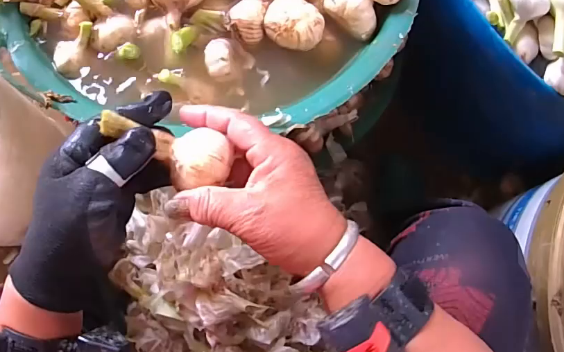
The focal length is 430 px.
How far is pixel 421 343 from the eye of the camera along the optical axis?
236 mm

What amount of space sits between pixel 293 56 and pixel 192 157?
8.63 inches

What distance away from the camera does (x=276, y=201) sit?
248 mm

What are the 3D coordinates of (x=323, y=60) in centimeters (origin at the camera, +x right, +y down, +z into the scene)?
(4.9, -12.5, 45.4)

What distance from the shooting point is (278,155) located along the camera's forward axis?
0.26 m

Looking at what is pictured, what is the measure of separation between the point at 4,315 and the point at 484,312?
1.096ft

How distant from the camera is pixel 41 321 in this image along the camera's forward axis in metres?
0.23

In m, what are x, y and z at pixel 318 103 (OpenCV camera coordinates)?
(0.036, -0.069, 0.407)

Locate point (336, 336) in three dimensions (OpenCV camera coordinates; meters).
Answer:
(0.030, 0.080, 0.205)

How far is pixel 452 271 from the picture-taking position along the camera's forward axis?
294 mm

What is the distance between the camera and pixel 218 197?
0.842 ft

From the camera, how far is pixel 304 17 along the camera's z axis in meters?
0.42

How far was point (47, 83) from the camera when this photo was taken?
399 millimetres

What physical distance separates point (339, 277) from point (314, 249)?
0.02m

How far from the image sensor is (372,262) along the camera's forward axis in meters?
0.25
